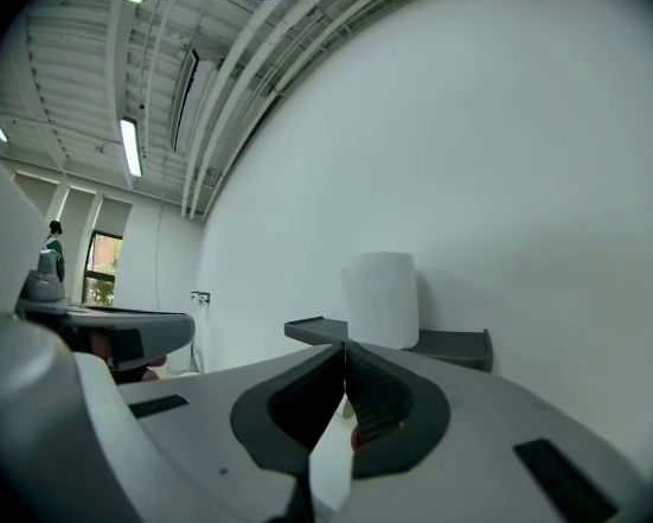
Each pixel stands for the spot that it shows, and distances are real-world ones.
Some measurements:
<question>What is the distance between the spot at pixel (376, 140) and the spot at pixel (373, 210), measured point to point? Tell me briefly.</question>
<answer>Roughly 19 cm in a straight line.</answer>
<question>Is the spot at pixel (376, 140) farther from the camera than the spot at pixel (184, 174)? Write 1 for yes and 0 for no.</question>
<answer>0</answer>
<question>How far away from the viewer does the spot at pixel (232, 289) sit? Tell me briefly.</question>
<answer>It's roughly 99 cm from the lens.</answer>
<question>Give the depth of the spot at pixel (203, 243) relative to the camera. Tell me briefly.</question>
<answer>Around 305 cm.</answer>
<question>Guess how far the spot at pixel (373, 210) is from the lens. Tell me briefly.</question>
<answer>34 cm from the camera.</answer>
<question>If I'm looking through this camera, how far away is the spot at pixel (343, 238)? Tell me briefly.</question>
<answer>The camera is 39 cm from the spot at pixel (343, 238).</answer>
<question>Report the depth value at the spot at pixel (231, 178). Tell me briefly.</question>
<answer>Approximately 193 cm.</answer>
